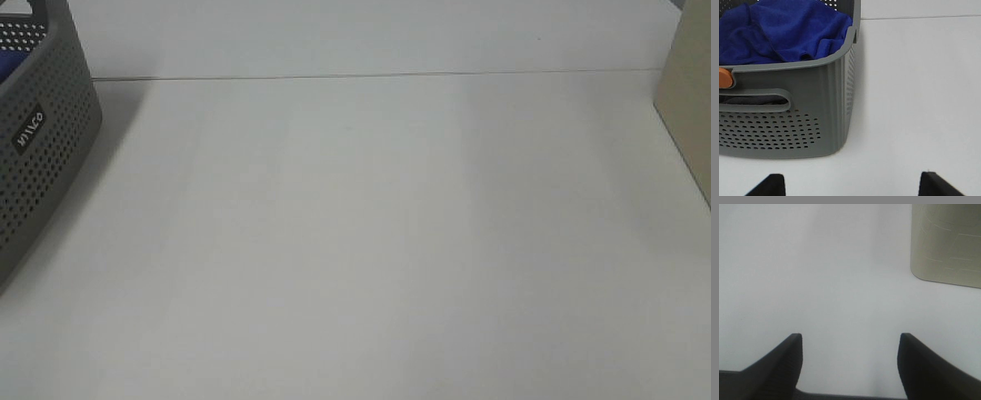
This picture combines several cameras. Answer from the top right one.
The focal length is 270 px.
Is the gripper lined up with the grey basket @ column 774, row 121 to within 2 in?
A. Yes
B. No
B.
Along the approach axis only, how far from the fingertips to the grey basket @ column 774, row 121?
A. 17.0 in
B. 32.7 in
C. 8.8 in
C.
